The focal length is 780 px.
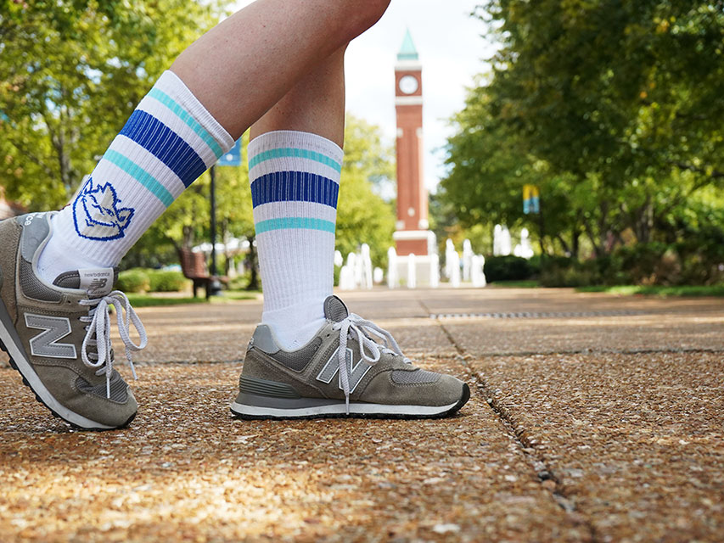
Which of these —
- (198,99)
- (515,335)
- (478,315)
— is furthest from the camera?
(478,315)

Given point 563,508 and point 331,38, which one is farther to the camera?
point 331,38

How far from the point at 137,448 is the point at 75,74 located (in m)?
11.6

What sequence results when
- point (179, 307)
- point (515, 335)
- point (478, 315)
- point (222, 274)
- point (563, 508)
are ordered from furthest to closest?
point (222, 274)
point (179, 307)
point (478, 315)
point (515, 335)
point (563, 508)

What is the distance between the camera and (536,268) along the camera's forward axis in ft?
72.4

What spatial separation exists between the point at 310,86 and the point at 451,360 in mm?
1261

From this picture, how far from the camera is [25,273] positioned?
1.37 metres

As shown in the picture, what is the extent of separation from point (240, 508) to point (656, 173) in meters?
13.6

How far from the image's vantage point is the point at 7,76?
11798mm

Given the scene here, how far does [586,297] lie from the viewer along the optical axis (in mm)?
10240

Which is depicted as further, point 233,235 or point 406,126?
point 406,126

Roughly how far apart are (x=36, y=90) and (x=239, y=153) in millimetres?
3431

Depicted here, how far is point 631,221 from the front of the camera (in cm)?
2383

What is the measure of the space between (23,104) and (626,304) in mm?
9738

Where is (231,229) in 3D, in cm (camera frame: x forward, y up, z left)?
(2495, 135, 419)

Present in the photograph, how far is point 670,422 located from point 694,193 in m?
21.4

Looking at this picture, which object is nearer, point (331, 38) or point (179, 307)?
point (331, 38)

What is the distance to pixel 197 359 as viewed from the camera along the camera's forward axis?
2.83 metres

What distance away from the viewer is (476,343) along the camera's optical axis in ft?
10.8

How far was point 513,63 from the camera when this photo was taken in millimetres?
10878

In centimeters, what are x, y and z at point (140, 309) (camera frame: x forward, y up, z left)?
(973, -47, 277)

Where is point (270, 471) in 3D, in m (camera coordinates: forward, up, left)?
(1.10, -0.28, 0.13)

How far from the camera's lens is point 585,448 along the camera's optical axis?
1.19m
